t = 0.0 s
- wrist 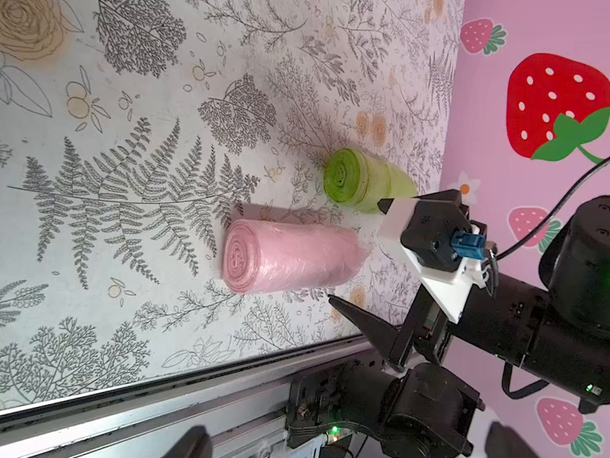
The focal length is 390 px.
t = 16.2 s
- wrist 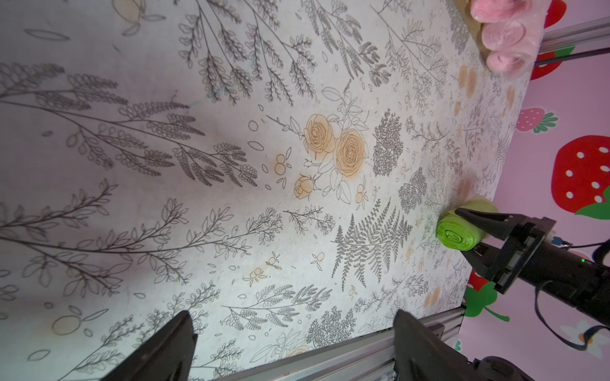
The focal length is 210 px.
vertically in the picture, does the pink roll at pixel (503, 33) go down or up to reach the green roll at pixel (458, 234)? down
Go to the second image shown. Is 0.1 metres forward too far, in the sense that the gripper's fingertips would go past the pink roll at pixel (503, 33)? nope
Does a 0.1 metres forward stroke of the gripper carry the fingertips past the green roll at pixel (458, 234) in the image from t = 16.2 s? nope
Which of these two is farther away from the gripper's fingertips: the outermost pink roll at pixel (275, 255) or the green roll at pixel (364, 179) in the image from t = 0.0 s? the green roll
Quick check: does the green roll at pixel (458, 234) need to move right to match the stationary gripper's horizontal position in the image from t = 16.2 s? nope
